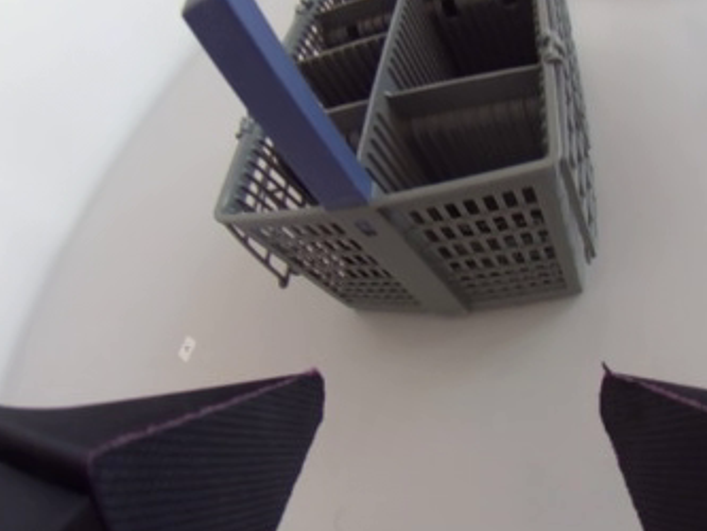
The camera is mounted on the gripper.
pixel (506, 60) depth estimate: 266 mm.
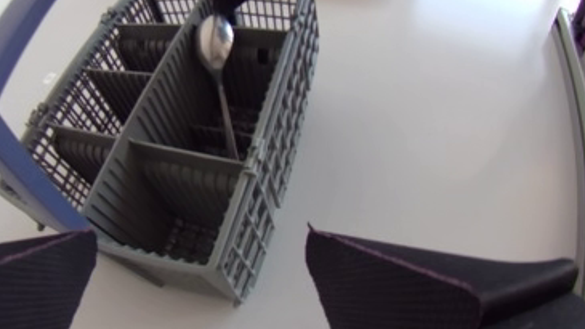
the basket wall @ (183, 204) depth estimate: 234 mm.
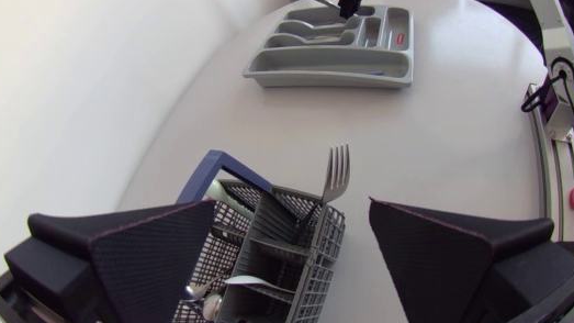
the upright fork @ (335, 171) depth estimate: 200 mm.
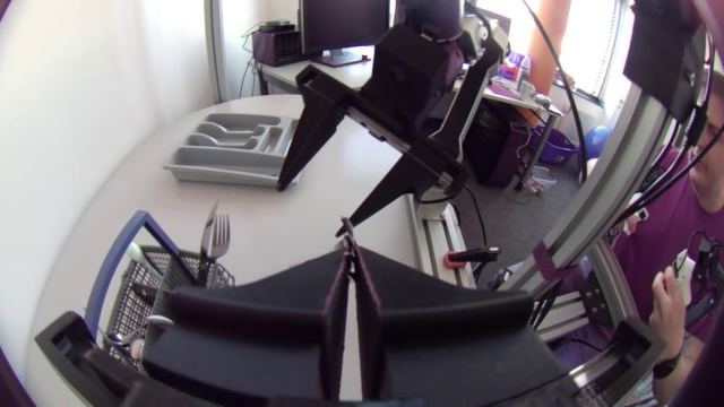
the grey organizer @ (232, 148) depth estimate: 583 mm.
